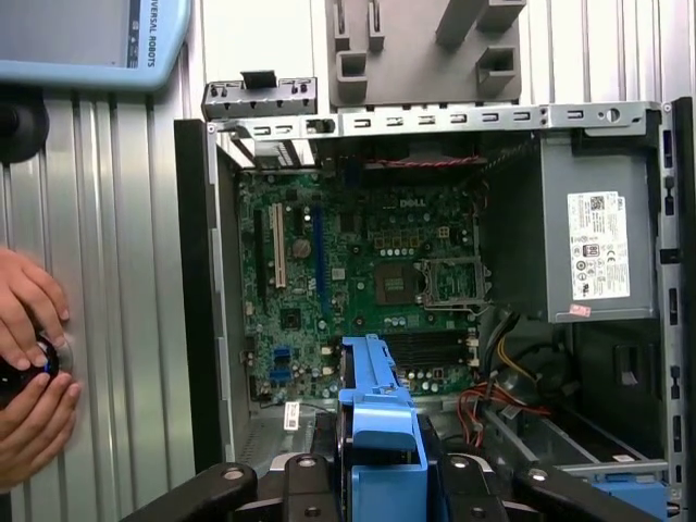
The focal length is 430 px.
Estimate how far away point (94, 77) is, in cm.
42.8
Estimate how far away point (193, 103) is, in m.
0.465
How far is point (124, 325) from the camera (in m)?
0.469
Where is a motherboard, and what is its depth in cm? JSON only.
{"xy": [346, 258], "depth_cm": 45.0}
